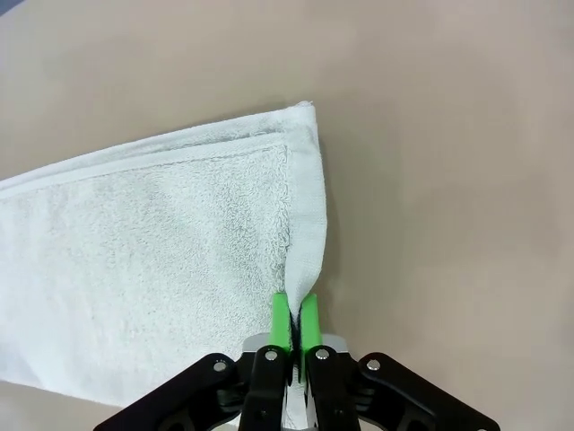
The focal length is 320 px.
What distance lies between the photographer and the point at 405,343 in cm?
18.4

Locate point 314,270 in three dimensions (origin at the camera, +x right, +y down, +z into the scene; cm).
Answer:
(1.2, 2.2, 14.9)

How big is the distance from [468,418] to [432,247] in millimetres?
117

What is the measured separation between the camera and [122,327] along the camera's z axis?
179 millimetres

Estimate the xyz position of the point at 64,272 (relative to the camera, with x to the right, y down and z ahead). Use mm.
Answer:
(-152, 34, 182)

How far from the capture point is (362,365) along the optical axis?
9.4 centimetres

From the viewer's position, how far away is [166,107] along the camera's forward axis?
170mm

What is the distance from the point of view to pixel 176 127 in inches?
6.74

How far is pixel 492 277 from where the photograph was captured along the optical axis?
0.571ft

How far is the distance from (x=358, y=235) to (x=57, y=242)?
19.5 centimetres

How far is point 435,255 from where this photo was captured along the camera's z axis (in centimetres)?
17.4

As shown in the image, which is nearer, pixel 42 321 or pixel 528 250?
pixel 528 250

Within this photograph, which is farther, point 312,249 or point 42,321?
point 42,321

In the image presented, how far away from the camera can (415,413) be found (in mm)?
78

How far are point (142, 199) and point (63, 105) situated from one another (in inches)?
3.88

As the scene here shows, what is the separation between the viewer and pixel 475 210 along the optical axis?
16.9cm

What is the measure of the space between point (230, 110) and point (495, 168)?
156 millimetres

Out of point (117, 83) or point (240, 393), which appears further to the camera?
point (117, 83)

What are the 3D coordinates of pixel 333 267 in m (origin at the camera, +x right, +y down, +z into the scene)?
(0.025, 0.025, 0.179)

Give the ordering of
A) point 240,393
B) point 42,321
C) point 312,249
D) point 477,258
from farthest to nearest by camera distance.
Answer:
point 42,321
point 477,258
point 312,249
point 240,393

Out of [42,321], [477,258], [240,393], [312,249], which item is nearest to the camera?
[240,393]

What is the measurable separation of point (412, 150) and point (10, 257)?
0.297m

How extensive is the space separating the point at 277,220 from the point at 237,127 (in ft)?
0.165
